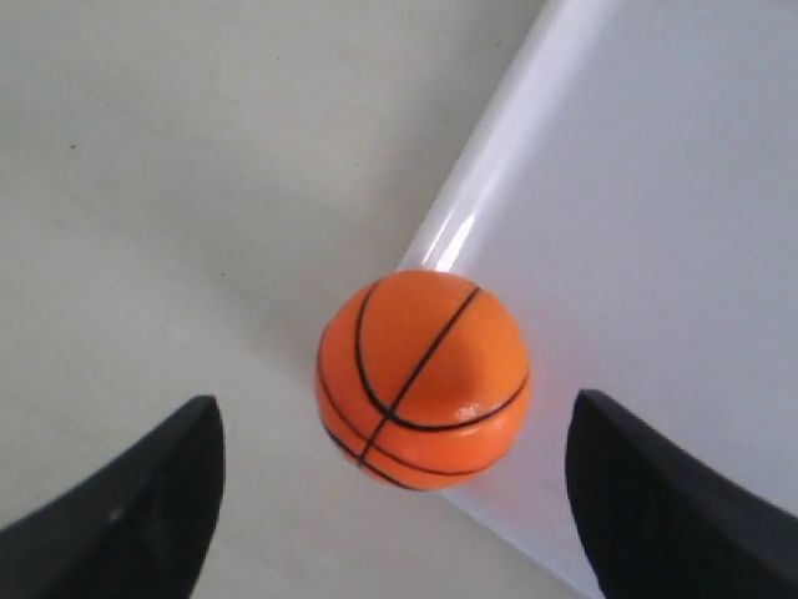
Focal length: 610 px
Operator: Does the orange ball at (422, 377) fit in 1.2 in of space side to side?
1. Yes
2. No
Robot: 2.
